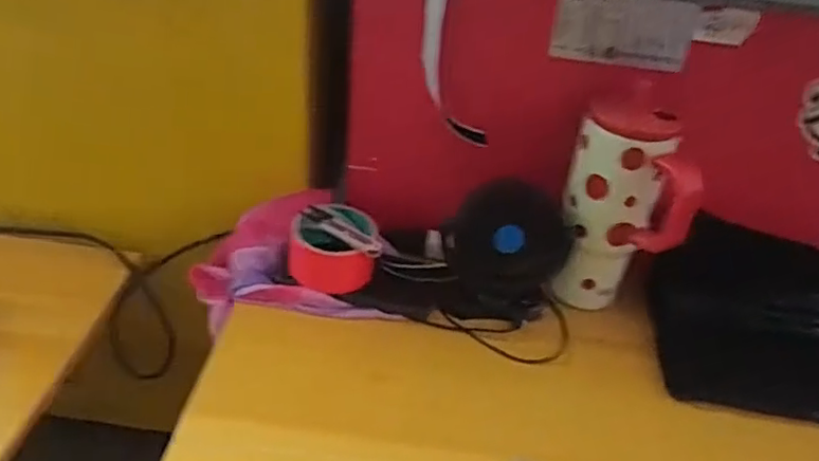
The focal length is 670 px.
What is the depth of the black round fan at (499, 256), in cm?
63.8
